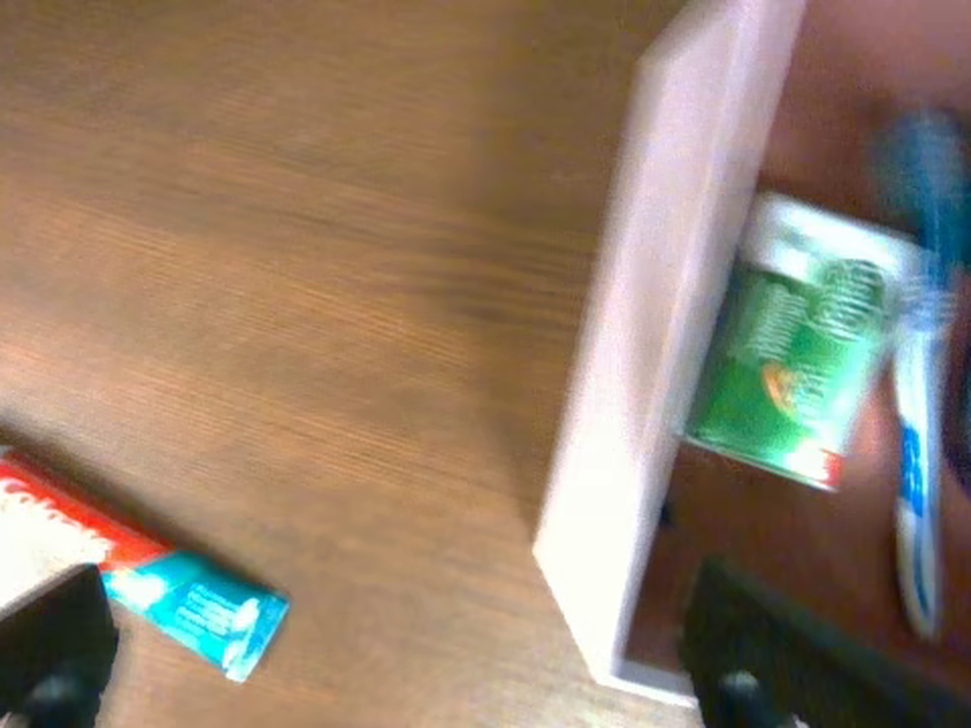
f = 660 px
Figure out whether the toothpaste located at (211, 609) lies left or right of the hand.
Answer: left
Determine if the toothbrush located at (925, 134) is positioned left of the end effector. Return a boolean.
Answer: False
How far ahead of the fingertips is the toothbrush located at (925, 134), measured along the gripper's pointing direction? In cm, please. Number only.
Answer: 17.9
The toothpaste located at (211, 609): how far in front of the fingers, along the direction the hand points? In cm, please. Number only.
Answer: 11.2
